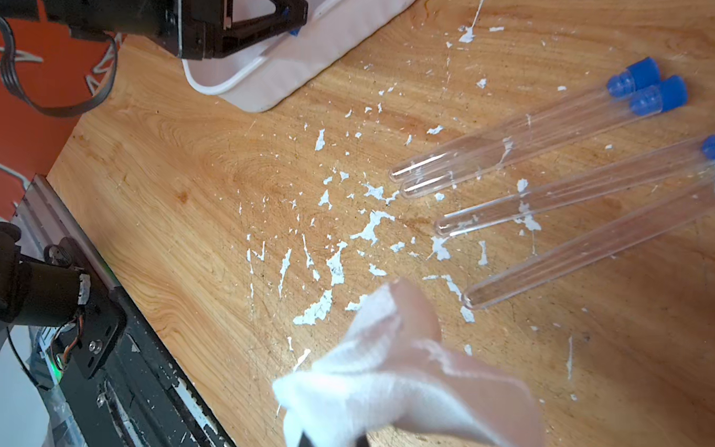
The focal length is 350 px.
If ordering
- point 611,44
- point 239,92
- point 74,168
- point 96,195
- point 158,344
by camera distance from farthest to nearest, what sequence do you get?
point 74,168, point 96,195, point 158,344, point 239,92, point 611,44

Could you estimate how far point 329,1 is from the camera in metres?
0.27

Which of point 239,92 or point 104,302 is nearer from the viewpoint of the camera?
point 239,92

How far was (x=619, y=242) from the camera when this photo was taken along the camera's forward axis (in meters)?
0.20

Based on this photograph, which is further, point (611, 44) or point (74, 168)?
point (74, 168)

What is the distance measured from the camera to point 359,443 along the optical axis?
7.8 cm

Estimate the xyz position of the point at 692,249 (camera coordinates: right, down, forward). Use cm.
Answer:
(16.7, 1.2, 19.0)

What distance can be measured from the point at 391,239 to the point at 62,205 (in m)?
0.53

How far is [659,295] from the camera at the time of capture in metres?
0.19

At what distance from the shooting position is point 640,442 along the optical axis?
0.18 meters

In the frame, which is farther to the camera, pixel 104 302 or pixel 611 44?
pixel 104 302

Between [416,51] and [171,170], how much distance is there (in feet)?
0.98

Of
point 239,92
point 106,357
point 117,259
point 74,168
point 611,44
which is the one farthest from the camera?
point 74,168

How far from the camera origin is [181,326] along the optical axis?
0.33m

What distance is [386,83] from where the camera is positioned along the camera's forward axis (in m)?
0.30

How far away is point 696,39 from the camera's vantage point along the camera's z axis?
216mm

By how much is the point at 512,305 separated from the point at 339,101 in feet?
0.69

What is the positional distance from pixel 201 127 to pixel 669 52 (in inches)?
16.10

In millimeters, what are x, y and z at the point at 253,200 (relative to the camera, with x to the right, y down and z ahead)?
(-101, -21, 330)

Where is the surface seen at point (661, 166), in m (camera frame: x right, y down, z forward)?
(0.165, -0.029, 0.204)

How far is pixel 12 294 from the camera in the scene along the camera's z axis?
32.3cm

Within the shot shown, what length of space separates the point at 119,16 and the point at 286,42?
0.12 meters

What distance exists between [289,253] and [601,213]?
21.6cm
